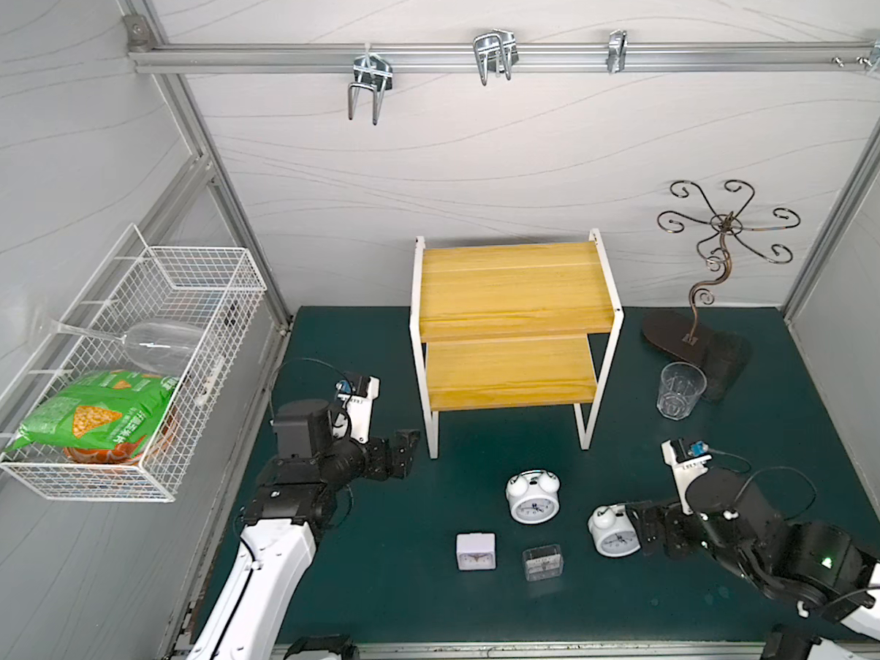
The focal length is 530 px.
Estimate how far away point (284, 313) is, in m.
1.233
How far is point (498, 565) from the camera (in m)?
0.861
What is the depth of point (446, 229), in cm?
110.7
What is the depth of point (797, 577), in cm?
50.2
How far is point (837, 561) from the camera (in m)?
0.503
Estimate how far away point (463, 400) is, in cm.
88.7
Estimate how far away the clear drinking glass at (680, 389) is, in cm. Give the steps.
True span ≈ 11.7 cm
Endpoints: (669, 417), (690, 361)
Span in pixels = √((690 − 669)² + (417 − 361)²) = 60 px
Depth = focal length × true span / span in pixels = 530 × 11.7 / 60 = 103.3 cm
